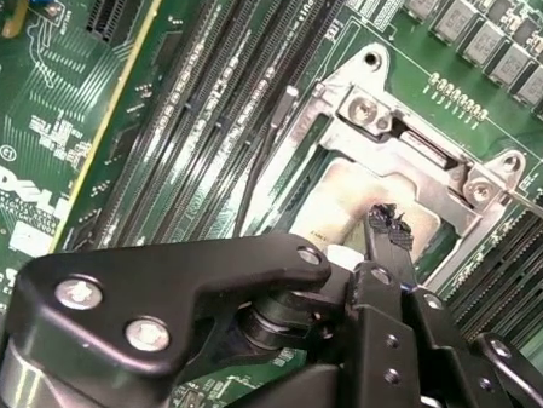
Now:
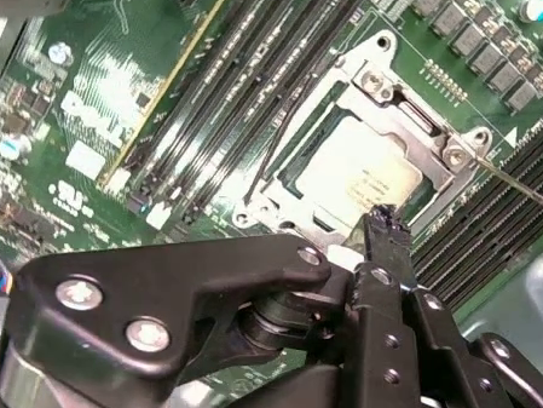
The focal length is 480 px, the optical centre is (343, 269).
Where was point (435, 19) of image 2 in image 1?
[437, 22]
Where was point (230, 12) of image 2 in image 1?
[165, 48]
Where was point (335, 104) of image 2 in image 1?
[319, 144]
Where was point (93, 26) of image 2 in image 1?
[10, 83]
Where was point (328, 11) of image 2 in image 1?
[296, 28]
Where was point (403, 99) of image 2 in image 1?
[405, 128]
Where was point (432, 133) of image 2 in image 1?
[447, 166]
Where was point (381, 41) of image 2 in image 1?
[369, 58]
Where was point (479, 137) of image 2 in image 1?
[508, 163]
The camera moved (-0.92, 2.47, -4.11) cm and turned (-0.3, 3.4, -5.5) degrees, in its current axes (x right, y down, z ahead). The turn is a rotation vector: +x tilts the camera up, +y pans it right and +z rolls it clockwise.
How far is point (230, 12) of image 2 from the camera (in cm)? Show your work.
In image 1: (165, 48)
Lens distortion: small
Corrected for the turn = (165, 48) rotated by (0.3, -3.4, 5.5) degrees = (154, 22)
Disparity in x = 154 − 230 = -76 px
Pixels from centre = 154 − 343 = -189 px
Depth = (focal length × move right − pixels from centre × move ahead) ÷ disparity = (480 × (-0.92) − (-189) × (-4.11)) ÷ (-76) = (-441.6 − 776.79) ÷ (-76) = -1218.39 ÷ (-76) = 16.0 cm
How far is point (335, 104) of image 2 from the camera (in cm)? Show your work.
In image 1: (319, 144)
Lens distortion: small
Corrected for the turn = (319, 144) rotated by (0.3, -3.4, 5.5) degrees = (303, 138)
Disparity in y = 138 − 104 = 34 px
Pixels from centre = 138 − 269 = -131 px
Depth = (focal length × move down − pixels from centre × move ahead) ÷ disparity = (480 × 2.47 − (-131) × (-4.11)) ÷ 34 = (1185.6 − 538.41) ÷ 34 = 647.19 ÷ 34 = 19.0 cm
